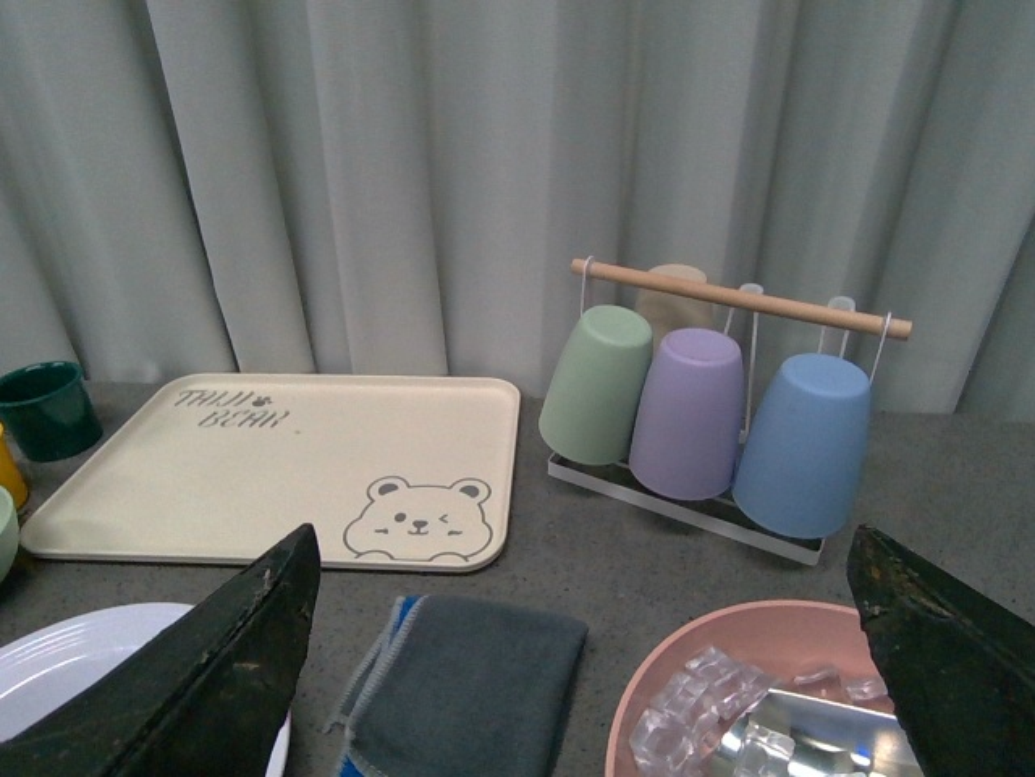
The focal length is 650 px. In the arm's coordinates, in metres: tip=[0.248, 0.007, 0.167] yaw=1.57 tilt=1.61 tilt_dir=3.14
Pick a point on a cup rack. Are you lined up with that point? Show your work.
Cup rack: pixel (696, 515)
Going straight down, the gripper lands: below the picture
Error right in the picture ≈ 0.124 m
Error up in the picture ≈ 0.326 m
Picture right, in the arm's axes = (cos(yaw), sin(yaw)) = (cos(1.57), sin(1.57)) = (0.001, 1.000)
Picture up, in the arm's axes = (-sin(yaw), cos(yaw)) = (-1.000, 0.001)
Move = error right * picture right + error up * picture up = 0.124 * (0.001, 1.000) + 0.326 * (-1.000, 0.001) = (-0.326, 0.124) m
Target = tip + move = (0.248, 0.007) + (-0.326, 0.124) = (-0.078, 0.131) m
Distance to move = sqrt((-0.326)^2 + 0.124^2) = 0.349 m
Lined up (within 0.02 m)? 0.349 >= 0.02, so no
